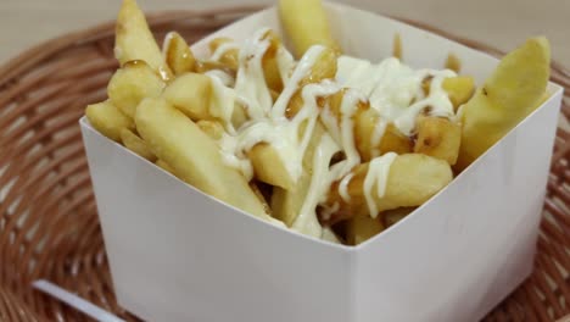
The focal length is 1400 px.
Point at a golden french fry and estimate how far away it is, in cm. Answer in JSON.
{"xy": [194, 155], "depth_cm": 41.1}
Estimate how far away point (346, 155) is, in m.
0.428
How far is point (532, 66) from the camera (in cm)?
40.5
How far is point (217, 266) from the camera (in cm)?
43.0
